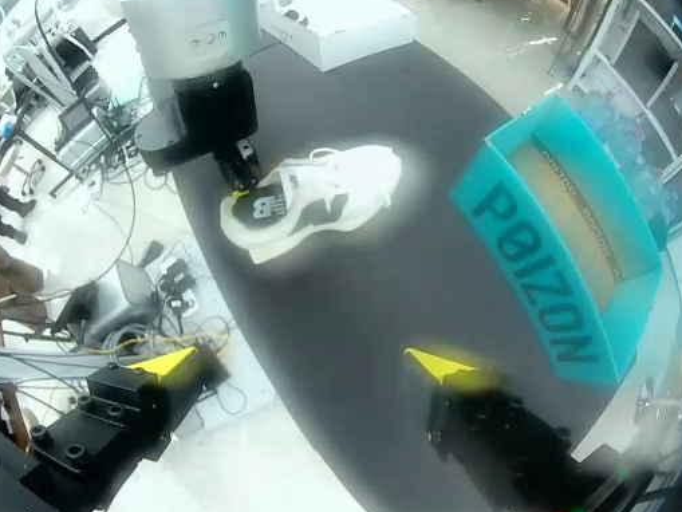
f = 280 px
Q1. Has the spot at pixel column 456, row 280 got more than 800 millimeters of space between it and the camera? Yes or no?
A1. No

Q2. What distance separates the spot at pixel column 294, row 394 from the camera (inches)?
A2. The camera is 15 inches from the spot at pixel column 294, row 394.

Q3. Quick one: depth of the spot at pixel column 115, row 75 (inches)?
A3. 62 inches or so.

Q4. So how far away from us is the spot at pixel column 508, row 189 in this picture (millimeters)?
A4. Maybe 321 millimeters.

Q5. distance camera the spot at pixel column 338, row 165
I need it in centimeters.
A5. I'd estimate 38 centimeters.

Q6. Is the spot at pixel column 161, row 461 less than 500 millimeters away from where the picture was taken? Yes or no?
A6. No

